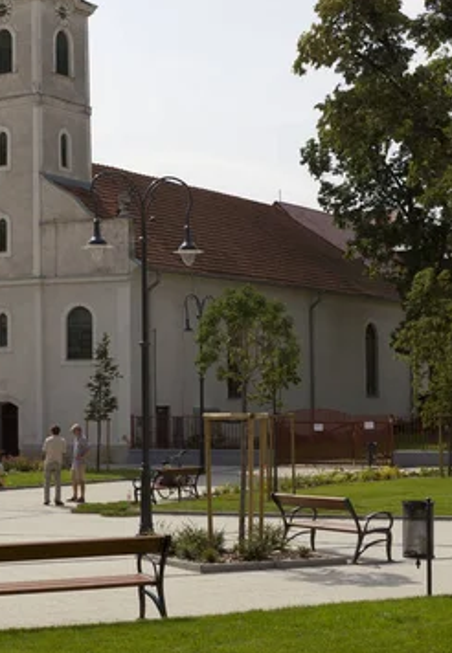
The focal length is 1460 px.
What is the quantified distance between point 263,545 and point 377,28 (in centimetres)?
2807

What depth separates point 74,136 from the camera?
173ft

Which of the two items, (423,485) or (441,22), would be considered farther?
(441,22)

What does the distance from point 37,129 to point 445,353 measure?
18568mm

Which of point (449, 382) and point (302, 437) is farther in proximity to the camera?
point (302, 437)

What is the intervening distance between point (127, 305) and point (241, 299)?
65.6 feet

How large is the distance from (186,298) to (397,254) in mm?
9250

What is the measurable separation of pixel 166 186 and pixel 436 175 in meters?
17.1

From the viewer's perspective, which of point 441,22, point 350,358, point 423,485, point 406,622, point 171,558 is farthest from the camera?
point 350,358

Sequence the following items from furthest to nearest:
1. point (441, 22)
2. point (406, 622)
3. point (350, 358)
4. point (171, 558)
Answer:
point (350, 358), point (441, 22), point (171, 558), point (406, 622)

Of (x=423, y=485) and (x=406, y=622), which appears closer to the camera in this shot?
(x=406, y=622)

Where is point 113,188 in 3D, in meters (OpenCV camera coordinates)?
(-4.21, -5.17, 54.07)

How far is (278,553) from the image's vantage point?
59.7ft

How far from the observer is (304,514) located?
86.5ft

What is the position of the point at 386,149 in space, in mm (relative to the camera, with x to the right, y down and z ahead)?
(5555, -6125, 50281)

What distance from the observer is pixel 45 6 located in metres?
51.3

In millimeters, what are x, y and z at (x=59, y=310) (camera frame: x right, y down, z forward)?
(-5764, -539, 50373)

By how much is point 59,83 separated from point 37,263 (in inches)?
268

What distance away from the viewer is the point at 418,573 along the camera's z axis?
55.5ft

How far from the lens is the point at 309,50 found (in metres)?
43.9

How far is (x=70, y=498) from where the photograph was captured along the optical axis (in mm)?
33082

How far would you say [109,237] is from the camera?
163 feet

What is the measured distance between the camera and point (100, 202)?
52.1 meters
